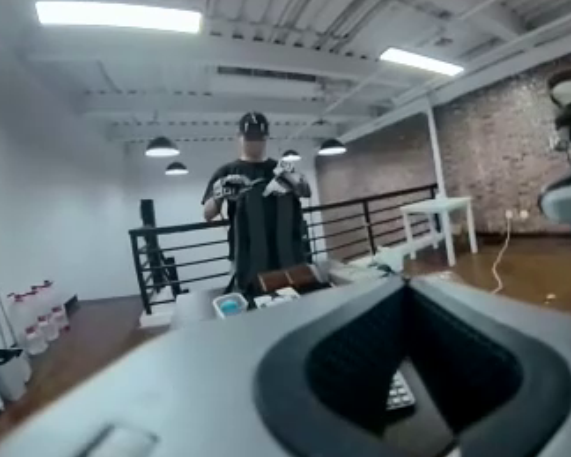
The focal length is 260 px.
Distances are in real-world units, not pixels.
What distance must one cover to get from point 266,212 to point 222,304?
0.397 metres

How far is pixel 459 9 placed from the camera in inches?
54.69

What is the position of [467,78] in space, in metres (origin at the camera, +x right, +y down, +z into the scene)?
(2.527, -2.131, 2.768)

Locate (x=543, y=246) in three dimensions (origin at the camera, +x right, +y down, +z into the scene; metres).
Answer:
(2.882, 0.419, 2.176)

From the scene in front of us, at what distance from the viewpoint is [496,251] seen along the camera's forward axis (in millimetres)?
2636

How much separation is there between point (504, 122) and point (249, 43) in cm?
345.1

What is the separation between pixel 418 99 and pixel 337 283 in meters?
4.051

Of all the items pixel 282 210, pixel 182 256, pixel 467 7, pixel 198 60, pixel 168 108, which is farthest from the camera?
pixel 182 256

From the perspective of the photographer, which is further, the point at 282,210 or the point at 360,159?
the point at 360,159

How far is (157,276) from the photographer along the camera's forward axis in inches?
153.42

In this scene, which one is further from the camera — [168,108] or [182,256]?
[182,256]

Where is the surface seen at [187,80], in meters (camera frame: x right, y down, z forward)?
(-1.543, -1.993, 3.626)

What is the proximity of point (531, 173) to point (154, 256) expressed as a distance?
17.289 ft

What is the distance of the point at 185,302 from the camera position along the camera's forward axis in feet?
4.101

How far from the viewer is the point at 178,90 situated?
3980 mm

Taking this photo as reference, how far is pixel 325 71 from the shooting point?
288.9cm

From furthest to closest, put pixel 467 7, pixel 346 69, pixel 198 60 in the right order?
pixel 346 69 → pixel 198 60 → pixel 467 7

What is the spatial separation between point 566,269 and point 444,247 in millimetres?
1823

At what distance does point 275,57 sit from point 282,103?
5.794 feet

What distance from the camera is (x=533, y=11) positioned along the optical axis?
55.11 inches

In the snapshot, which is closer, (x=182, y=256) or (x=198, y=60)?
(x=198, y=60)

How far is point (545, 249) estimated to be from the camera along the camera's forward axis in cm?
208.1

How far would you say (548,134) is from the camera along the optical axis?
196.9 centimetres
